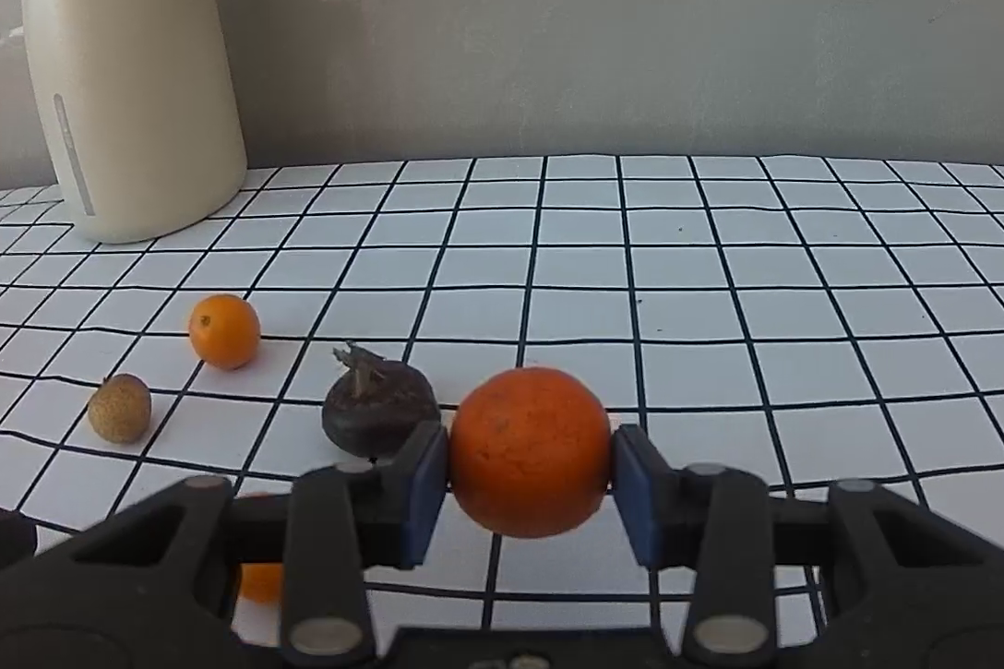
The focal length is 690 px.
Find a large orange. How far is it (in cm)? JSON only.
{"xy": [530, 439], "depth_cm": 12.7}
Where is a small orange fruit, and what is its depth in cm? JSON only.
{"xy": [222, 322], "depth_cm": 26.3}
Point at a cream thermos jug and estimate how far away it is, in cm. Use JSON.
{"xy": [125, 48], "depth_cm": 32.7}
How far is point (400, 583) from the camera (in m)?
0.189
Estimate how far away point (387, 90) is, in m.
0.466
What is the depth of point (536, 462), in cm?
12.5
